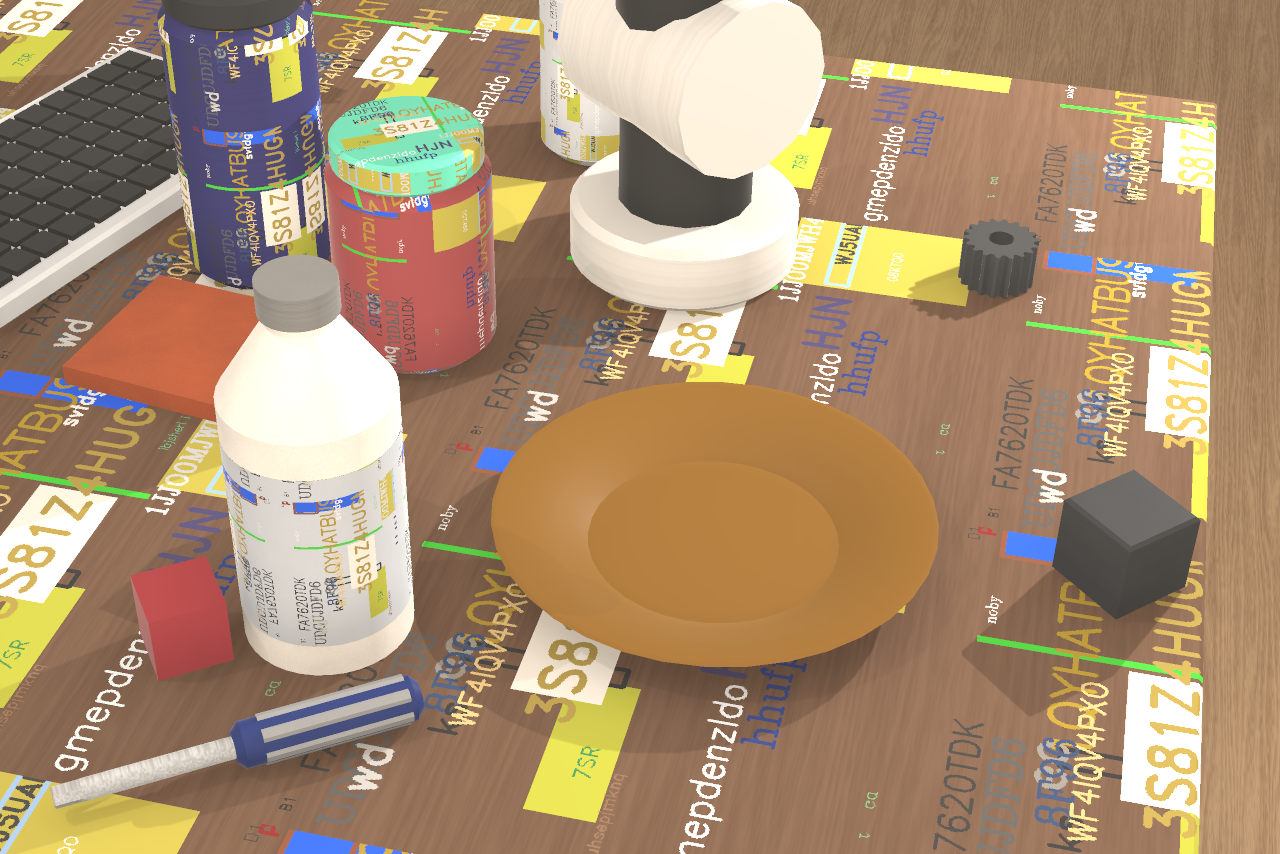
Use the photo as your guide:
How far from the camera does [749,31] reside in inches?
35.75

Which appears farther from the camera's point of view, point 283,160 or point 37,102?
point 37,102

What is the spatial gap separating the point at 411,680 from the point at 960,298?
0.38 metres

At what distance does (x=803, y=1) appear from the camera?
298.5cm

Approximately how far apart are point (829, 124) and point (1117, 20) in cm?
195.5

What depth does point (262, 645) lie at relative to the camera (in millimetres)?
780

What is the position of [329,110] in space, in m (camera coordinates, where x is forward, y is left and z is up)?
(1.139, 0.174, 0.177)

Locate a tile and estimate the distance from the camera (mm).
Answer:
[167,347], 934 mm

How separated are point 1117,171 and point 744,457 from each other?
339 mm

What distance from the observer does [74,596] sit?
0.81 metres

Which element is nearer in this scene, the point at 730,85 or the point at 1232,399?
the point at 730,85

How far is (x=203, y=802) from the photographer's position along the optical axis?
725 mm

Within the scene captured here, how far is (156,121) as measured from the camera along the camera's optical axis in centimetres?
109.4

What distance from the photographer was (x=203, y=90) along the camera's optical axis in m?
0.92

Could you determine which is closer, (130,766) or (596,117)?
(130,766)

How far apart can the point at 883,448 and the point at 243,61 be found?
33.4 centimetres

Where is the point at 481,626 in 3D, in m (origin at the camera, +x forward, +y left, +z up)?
(0.801, 0.063, -0.079)

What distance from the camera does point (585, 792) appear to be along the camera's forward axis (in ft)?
2.40

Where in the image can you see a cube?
(182, 617)
